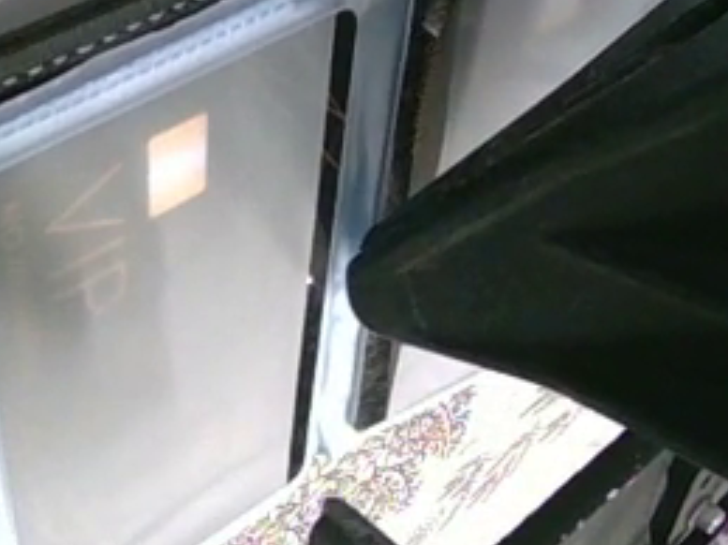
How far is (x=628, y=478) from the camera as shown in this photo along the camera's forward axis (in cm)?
39.1

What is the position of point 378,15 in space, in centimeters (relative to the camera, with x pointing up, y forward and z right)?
(3.1, 15.2, 0.1)

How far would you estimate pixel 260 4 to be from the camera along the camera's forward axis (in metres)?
0.137

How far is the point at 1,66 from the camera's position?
117 mm

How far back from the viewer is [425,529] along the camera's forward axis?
0.284 m

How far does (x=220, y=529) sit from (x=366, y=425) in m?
0.037

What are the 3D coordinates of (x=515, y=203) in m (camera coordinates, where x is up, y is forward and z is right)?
(0.008, 0.149, 0.017)

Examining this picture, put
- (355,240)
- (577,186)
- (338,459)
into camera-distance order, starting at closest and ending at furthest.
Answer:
(577,186) < (355,240) < (338,459)

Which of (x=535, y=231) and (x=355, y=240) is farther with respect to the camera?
(x=355, y=240)

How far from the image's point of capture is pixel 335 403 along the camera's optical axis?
199 mm

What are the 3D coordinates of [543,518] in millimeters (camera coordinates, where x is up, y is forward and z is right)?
(-72, 363, 51)

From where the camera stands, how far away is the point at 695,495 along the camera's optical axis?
42.6 cm

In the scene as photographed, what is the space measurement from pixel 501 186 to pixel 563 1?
42 millimetres

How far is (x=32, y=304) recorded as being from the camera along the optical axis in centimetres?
13.3

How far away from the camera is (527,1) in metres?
0.175

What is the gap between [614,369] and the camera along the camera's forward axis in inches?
6.31

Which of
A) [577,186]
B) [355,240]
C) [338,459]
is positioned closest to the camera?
[577,186]

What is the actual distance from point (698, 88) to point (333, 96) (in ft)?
0.149

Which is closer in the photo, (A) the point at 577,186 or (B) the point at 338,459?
(A) the point at 577,186

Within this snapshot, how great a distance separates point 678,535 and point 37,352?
350mm

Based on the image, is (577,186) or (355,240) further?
(355,240)

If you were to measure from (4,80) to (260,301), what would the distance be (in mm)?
57
